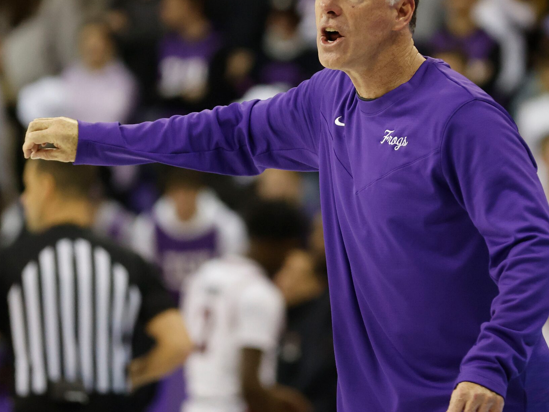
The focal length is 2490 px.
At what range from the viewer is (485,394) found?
5.60 metres

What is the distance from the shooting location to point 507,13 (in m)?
22.0

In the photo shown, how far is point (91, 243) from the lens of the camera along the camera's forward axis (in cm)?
1095

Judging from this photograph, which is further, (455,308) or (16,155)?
(16,155)

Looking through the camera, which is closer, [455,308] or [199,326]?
[455,308]

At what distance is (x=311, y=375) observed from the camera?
14.1 m

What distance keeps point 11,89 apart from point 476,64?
4.82 m

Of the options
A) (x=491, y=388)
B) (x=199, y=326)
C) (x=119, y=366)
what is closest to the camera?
(x=491, y=388)

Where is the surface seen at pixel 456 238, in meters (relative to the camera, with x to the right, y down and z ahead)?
(0.46, 0.08, 6.22)

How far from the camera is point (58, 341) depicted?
10756 millimetres

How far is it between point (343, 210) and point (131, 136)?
0.85m

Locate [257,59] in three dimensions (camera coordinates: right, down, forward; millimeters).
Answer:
(-151, -1325, 22471)

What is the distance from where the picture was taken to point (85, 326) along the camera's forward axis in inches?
427

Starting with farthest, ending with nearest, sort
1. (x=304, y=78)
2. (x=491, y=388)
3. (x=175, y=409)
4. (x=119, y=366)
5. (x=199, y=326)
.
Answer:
(x=304, y=78), (x=175, y=409), (x=199, y=326), (x=119, y=366), (x=491, y=388)

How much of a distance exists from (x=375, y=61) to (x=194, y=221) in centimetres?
1236

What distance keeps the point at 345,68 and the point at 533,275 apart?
43.2 inches

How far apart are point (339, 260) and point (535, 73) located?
14.3 m

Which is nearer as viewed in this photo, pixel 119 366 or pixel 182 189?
pixel 119 366

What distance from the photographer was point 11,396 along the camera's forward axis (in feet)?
35.5

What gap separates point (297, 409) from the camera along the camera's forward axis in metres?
13.8

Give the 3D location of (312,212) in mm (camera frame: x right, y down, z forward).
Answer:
(304, 52, 20139)

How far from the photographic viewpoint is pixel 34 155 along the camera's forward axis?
23.1 feet

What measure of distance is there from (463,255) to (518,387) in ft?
1.16
